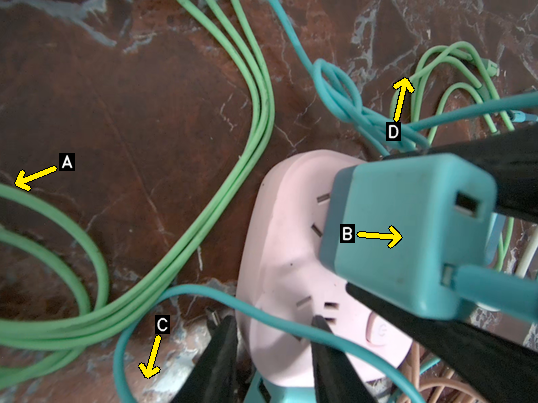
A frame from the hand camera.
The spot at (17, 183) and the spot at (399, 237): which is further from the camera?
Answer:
spot at (17, 183)
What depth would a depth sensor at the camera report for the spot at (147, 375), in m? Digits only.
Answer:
0.103
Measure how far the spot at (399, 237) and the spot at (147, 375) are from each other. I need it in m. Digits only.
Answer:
0.118
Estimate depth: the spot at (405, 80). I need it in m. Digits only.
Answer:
0.154
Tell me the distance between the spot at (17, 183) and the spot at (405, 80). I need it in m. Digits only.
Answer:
0.212
